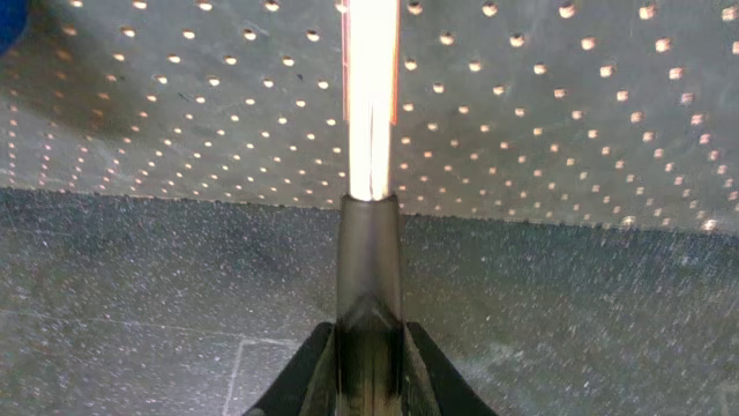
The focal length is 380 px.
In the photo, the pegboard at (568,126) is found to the right of the gripper.
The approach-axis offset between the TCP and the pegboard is 0.105 m.
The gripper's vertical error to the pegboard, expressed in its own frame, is 0.025 m up.
